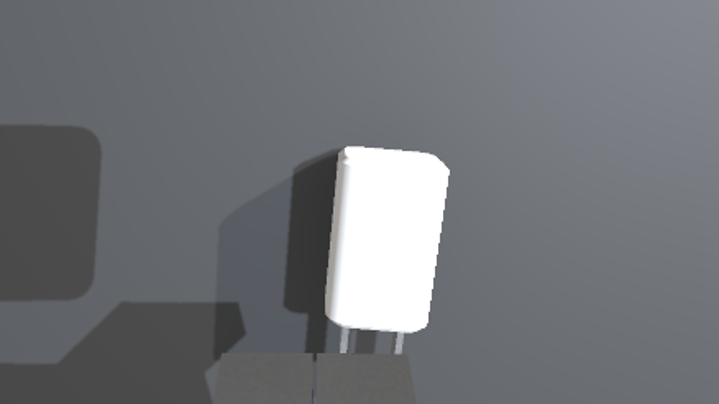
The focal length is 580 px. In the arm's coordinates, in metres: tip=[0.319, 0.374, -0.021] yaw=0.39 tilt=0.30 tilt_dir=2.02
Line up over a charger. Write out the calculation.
Charger: pixel (384, 240)
Where the gripper would land: (319, 260)
Offset right in the picture ~ 0.013 m
Offset up in the picture ~ 0.012 m
Picture right, in the arm's axes = (cos(yaw), sin(yaw)) = (cos(0.39), sin(0.39)) = (0.925, 0.380)
Picture up, in the arm's axes = (-sin(yaw), cos(yaw)) = (-0.380, 0.925)
Move = offset right * picture right + offset up * picture up = 0.013 * (0.925, 0.380) + 0.012 * (-0.380, 0.925) = (0.007, 0.016) m
Goal = tip + move = (0.319, 0.374) + (0.007, 0.016) = (0.326, 0.390) m
Distance to move = sqrt(0.007**2 + 0.016**2) = 0.017 m
Lined up already (within 0.02 m)? 0.017 < 0.02, so yes
